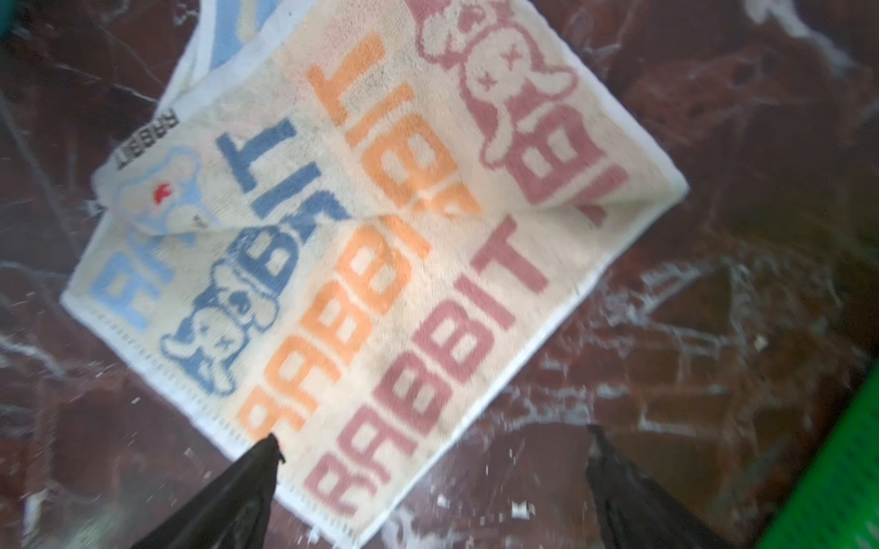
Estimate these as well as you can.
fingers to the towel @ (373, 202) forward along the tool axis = 4.2 inches
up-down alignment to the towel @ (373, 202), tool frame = 1.8 inches up
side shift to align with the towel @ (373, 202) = 1.1 inches left
